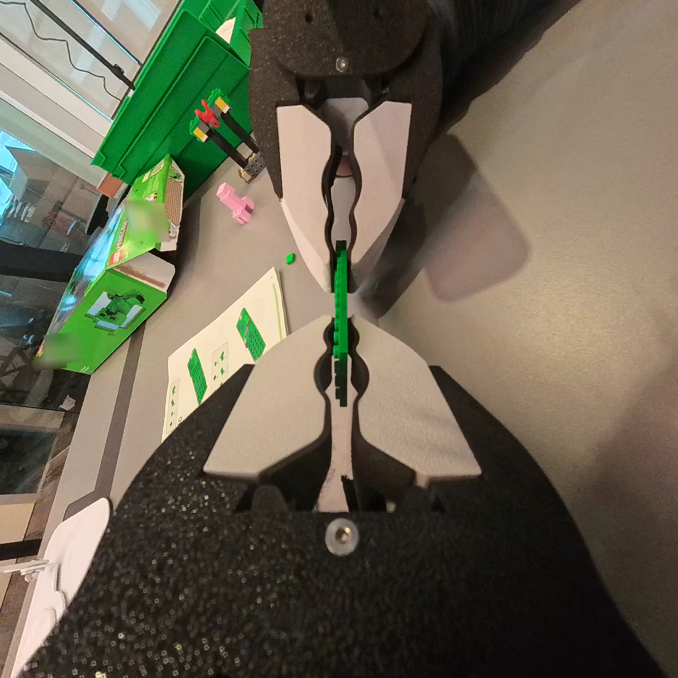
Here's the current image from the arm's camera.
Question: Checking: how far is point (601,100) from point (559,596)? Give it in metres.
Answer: 0.208 m.

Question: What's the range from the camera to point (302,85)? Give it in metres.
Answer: 0.140 m.

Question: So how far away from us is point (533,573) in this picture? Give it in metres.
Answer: 0.046 m.

